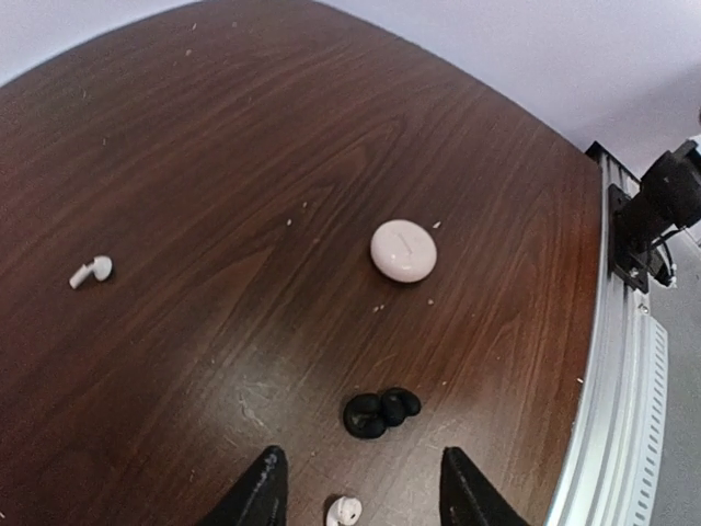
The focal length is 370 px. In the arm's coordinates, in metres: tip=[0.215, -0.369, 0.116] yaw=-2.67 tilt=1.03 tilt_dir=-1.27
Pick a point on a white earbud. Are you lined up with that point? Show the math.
White earbud: at (101, 267)
Where the gripper would land, going straight down: (307, 476)
Error right in the image ≈ -0.149 m
Error up in the image ≈ 0.105 m
Image right, in the arm's axes = (cos(yaw), sin(yaw)) = (cos(-2.67), sin(-2.67)) = (-0.891, -0.454)
Image up, in the arm's axes = (-sin(yaw), cos(yaw)) = (0.454, -0.891)
Move = error right · image right + error up · image up = -0.149 · (-0.891, -0.454) + 0.105 · (0.454, -0.891) = (0.180, -0.026) m
Goal = tip + move = (0.215, -0.369) + (0.180, -0.026) = (0.395, -0.395) m
Length of the move = √(0.180² + (-0.026)²) = 0.182 m
Lined up (within 0.02 m)? 0.182 ≥ 0.02, so no
